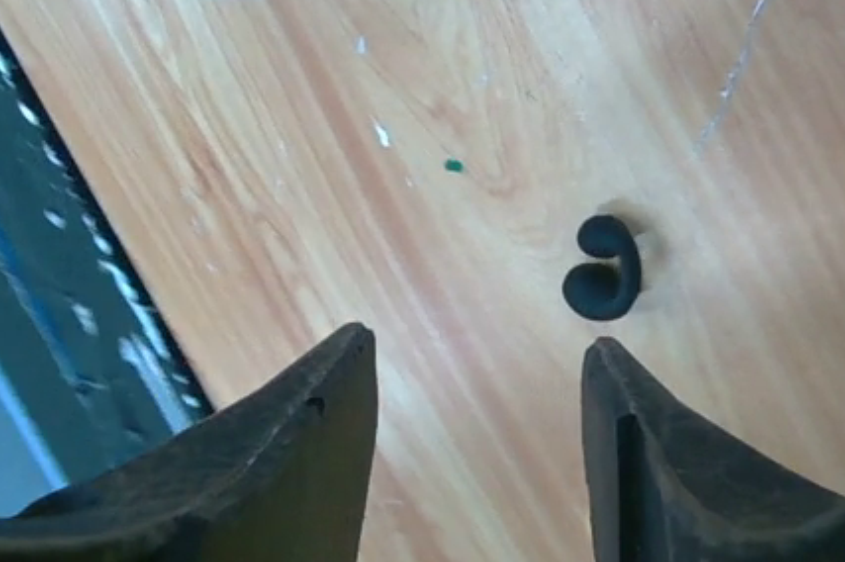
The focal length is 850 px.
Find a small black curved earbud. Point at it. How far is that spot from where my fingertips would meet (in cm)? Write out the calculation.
Where the fingertips would meet: pixel (475, 349), depth ≈ 14.9 cm
Small black curved earbud: pixel (602, 285), depth ≈ 22.0 cm
Ahead = object depth - fingertip depth = 22.0 - 14.9 = 7.1 cm
Right of the fingertips ≈ 3.0 cm
Down from the fingertips ≈ -0.8 cm
Distance = sqrt(ahead^2 + right^2 + down^2) = sqrt(7.1^2 + 3.0^2 + (-0.8)^2) = 7.7 cm
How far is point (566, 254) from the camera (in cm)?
23.4
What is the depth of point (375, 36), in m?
0.24
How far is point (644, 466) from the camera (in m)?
0.09
